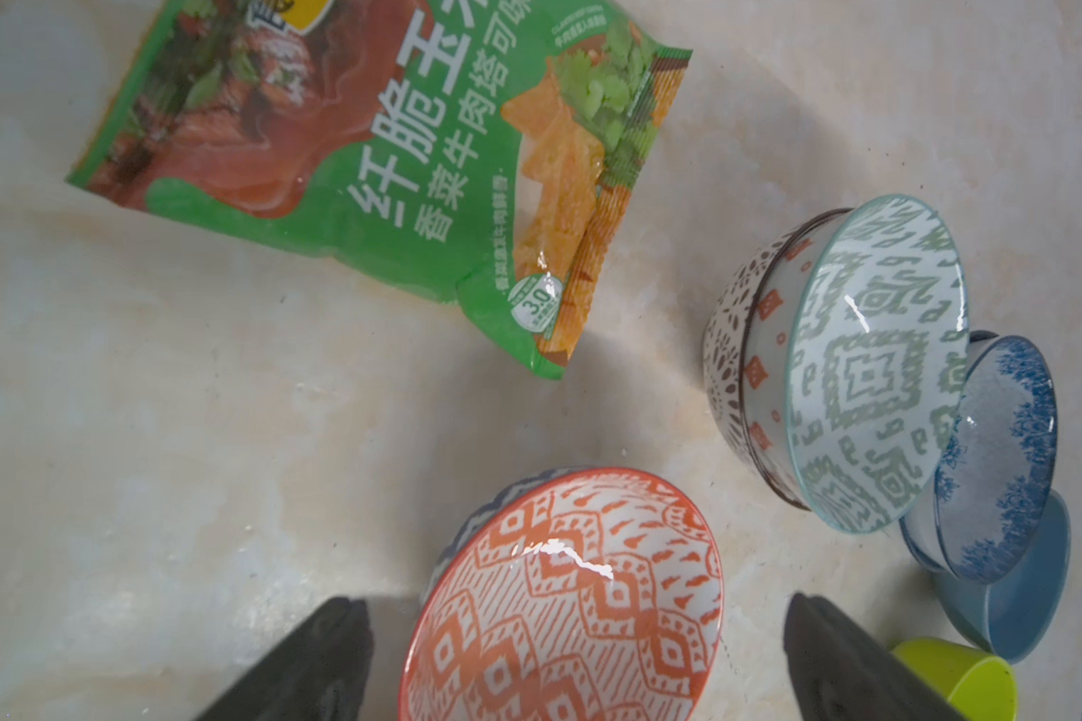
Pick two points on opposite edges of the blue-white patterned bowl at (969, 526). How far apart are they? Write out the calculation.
Actual size ≈ 11.6 cm
Edge pixels: (950, 572), (1037, 349)
Size in the image = √((1037 − 950)² + (572 − 349)²) = 239 px
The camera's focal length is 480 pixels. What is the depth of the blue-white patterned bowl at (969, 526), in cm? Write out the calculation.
Distance from the camera = focal length × actual size ÷ size in the image = 480 × 11.6 ÷ 239 = 23.3 cm
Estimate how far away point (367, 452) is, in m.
0.173
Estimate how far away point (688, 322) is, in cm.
23.2
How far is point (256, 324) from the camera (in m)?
0.155
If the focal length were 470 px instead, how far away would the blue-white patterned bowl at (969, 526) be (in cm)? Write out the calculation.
Distance from the camera = focal length × actual size ÷ size in the image = 470 × 11.6 ÷ 239 = 22.8 cm
